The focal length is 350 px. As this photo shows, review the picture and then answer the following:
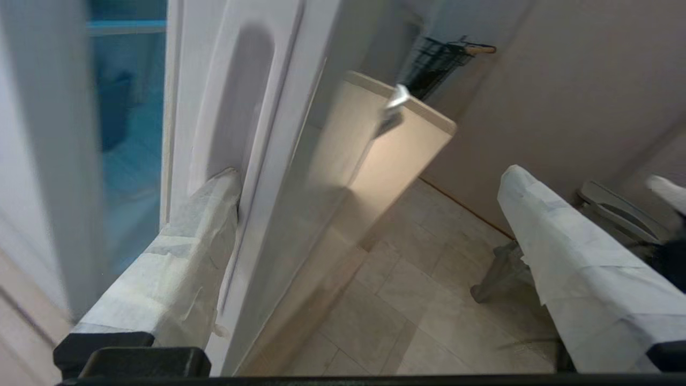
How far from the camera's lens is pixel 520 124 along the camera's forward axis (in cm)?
199.9

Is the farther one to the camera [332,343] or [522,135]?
[522,135]

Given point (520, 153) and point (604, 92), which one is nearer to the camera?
point (604, 92)

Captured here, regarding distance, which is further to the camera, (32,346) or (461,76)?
(461,76)

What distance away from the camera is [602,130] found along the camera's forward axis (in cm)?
180.5

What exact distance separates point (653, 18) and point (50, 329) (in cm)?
221.9

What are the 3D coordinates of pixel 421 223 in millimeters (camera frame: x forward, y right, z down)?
(2209, 493, 163)

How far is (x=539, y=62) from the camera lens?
1.812m

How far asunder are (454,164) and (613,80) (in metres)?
0.923

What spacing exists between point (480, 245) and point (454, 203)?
0.359 meters

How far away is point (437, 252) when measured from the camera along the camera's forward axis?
2081 mm

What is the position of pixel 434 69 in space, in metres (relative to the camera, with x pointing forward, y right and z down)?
(1.822, 0.478, -0.668)

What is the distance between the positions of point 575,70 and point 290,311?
199.2 centimetres

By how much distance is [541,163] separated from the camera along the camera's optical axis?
2.035 metres

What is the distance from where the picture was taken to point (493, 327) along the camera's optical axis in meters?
1.867

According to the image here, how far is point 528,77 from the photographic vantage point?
186.6cm

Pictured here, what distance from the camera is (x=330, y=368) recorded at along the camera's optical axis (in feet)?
4.482

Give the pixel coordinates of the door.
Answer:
[279,134]
